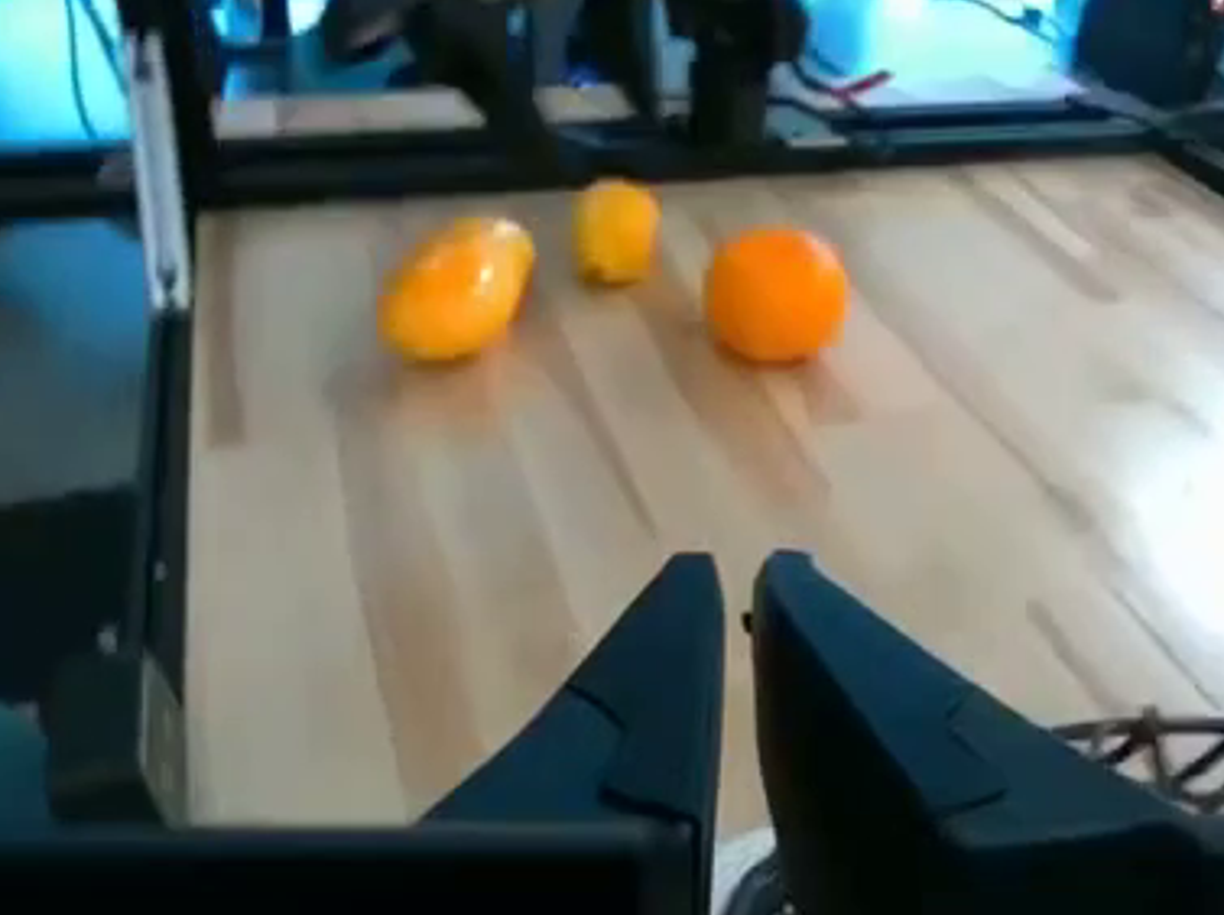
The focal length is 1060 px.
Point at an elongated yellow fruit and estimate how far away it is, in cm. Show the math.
Location: (459, 283)
Edge pixels: (407, 257), (512, 323)
Span in the image = sqrt((512 - 407)^2 + (323 - 257)^2) = 124 px
Actual span ≈ 6.1 cm
Distance = focal length * actual span / span in the image = 1060 * 6.1 / 124 = 52.1 cm
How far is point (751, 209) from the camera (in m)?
0.721
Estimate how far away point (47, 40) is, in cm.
188.3
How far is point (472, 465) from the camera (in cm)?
48.5
